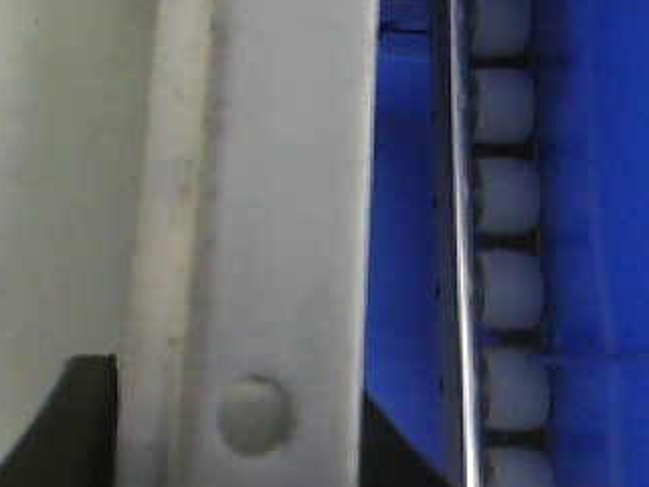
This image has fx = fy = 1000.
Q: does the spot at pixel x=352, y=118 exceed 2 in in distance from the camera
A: Yep.
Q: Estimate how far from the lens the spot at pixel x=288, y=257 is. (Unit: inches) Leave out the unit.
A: 3.4
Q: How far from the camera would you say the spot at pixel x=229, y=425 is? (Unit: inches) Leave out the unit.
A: 3.3
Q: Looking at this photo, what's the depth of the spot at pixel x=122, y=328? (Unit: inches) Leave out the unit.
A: 11.3
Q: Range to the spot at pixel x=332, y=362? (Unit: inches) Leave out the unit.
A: 3.4
